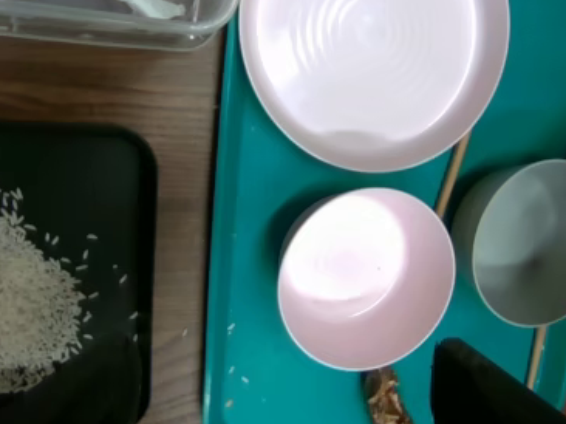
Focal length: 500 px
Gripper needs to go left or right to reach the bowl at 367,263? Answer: Right, judging by the image.
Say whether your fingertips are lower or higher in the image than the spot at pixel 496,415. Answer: The fingertips are higher in the image.
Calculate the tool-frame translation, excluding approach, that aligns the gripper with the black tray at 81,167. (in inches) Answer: It's 5.0 inches to the left and 2.2 inches down.
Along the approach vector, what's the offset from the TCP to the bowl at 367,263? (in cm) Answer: 22.6 centimeters forward.
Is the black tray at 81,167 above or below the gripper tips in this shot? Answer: In the shot, the black tray at 81,167 is above the gripper tips.
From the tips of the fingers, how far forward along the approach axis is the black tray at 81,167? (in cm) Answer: 20.8 centimeters ahead.
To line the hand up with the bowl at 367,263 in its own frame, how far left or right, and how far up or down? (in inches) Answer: The sideways and vertical offset from the gripper's axis to the bowl at 367,263 is 2.2 inches to the right and 5.5 inches down.
